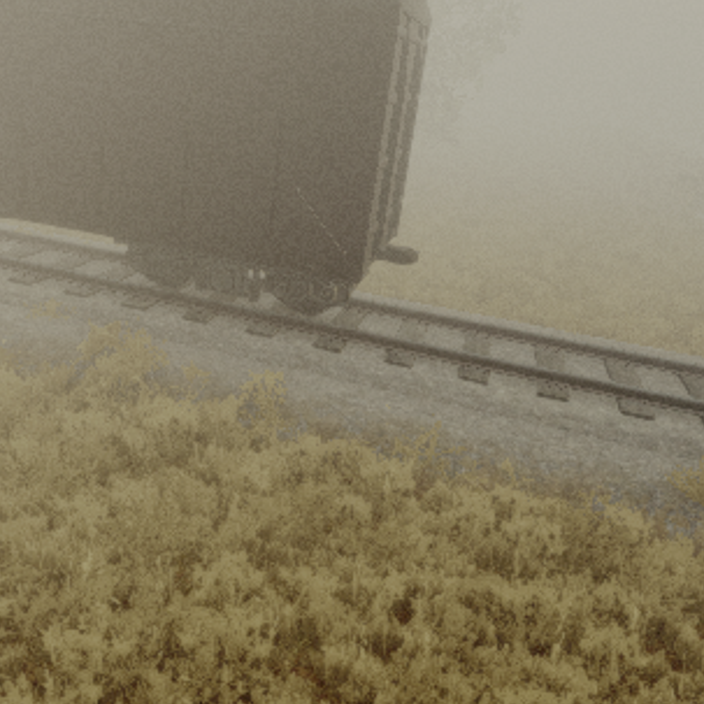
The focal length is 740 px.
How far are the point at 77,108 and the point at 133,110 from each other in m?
0.89

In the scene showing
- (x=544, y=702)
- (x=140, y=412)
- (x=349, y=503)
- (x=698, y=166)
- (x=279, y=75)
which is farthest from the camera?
(x=698, y=166)

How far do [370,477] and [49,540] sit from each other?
3.38 meters

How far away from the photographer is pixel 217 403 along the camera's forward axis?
880 cm

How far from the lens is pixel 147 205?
10.3 metres

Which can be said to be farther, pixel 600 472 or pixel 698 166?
pixel 698 166

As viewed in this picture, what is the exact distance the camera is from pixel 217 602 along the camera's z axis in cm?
621

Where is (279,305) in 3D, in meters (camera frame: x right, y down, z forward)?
(-1.23, -0.80, 12.20)

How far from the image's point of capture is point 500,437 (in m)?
9.39

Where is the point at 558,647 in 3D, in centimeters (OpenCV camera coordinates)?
(157, 228, 632)

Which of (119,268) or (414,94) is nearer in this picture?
(414,94)

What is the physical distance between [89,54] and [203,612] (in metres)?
7.81

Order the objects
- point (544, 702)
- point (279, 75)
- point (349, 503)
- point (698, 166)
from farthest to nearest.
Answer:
point (698, 166) → point (279, 75) → point (349, 503) → point (544, 702)

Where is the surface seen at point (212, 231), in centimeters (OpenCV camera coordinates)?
(-200, -174, 1028)

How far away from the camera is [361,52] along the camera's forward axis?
358 inches

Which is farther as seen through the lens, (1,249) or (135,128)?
(1,249)

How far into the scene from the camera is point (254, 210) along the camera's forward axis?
1005 centimetres

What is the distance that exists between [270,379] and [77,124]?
4.81 m

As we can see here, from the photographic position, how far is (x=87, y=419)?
8254mm

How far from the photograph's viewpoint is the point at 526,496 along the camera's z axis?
881 centimetres

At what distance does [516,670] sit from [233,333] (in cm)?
639

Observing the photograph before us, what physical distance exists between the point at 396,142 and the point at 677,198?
26596mm

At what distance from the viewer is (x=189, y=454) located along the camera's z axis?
876 cm
